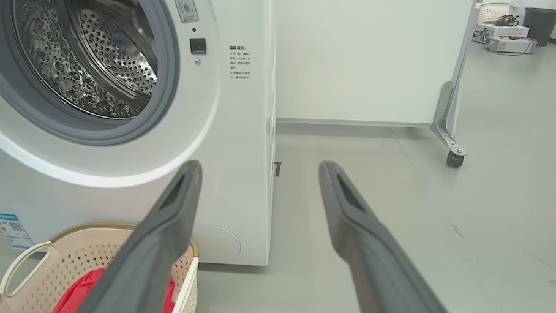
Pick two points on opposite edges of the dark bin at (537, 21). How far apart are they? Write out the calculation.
Actual span ≈ 26.5 cm
Opposite edges: (525, 15), (553, 29)
Apparent span = √((553 - 525)² + (29 - 15)²) = 31 px
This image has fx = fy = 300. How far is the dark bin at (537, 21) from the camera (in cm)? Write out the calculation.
Depth = focal length · actual span / apparent span = 300 · 26.5 / 31 = 256.5 cm
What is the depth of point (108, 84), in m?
0.861
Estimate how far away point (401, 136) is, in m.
1.182
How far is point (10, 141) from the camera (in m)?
0.549
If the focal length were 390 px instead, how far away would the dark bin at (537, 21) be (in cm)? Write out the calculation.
Depth = focal length · actual span / apparent span = 390 · 26.5 / 31 = 333.4 cm
